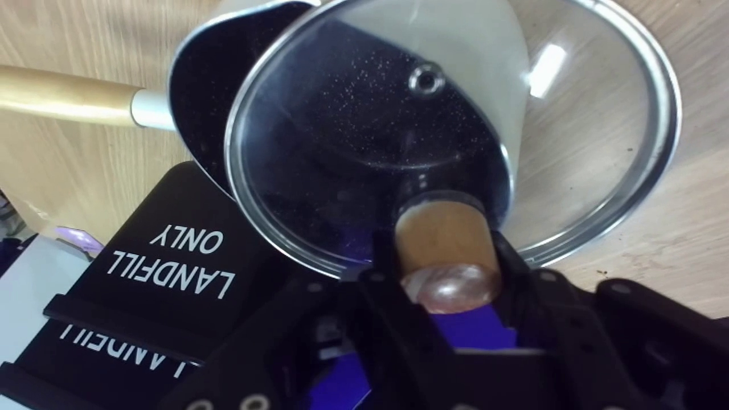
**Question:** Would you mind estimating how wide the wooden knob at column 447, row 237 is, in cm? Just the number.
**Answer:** 3.4

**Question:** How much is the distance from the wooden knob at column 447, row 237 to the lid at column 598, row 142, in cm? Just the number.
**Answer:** 13.9

